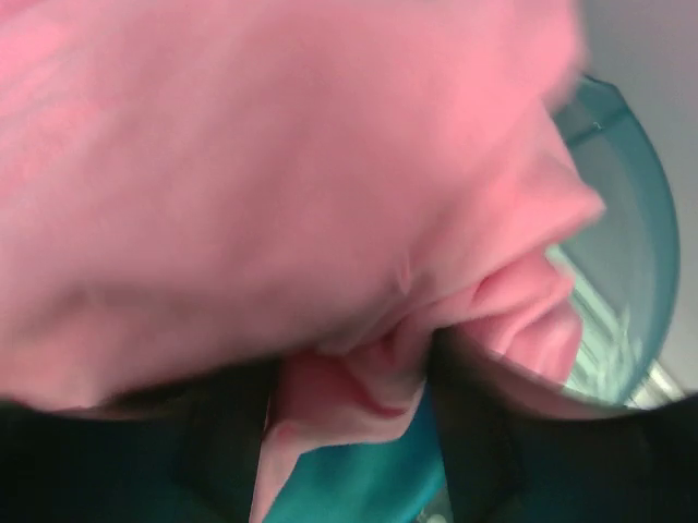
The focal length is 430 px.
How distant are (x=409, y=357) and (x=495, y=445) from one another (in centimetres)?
4.6

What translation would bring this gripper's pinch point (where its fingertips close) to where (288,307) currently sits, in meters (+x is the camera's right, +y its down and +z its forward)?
(-0.014, -0.009, -0.045)

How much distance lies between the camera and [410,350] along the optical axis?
0.392ft

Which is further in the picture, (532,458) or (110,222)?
(110,222)

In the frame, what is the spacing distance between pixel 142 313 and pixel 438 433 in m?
0.088

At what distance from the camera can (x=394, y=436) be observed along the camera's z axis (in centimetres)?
13.2

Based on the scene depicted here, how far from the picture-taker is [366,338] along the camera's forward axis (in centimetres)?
11.5

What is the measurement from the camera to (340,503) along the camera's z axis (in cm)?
14.6

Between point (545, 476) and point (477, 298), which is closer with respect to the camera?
point (545, 476)

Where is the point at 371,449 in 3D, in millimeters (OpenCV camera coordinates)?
(6, 63, 145)

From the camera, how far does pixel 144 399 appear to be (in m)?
0.077

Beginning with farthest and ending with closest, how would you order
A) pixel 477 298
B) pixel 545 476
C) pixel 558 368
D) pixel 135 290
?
pixel 558 368, pixel 477 298, pixel 135 290, pixel 545 476

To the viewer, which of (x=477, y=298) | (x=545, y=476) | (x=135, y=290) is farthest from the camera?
(x=477, y=298)

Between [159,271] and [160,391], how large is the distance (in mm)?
29

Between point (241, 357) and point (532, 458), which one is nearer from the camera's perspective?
point (532, 458)

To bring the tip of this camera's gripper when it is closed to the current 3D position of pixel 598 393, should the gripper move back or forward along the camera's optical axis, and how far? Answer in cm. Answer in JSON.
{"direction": "forward", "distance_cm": 8.9}

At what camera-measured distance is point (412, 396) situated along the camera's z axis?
128 mm

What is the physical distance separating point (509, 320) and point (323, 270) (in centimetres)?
5.8

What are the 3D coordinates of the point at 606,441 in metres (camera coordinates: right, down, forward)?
(0.028, 0.019, 0.047)

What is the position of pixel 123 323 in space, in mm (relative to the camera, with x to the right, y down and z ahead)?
(-53, 13, 99)

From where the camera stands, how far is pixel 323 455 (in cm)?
14.4

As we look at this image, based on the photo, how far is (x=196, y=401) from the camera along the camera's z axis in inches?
3.01

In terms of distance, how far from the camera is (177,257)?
9.9cm

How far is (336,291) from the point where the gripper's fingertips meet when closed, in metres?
0.047

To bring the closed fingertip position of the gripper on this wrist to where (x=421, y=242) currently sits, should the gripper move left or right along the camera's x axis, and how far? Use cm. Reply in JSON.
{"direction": "right", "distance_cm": 1.9}

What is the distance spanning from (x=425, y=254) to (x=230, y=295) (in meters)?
0.049

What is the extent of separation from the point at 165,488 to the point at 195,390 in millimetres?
20
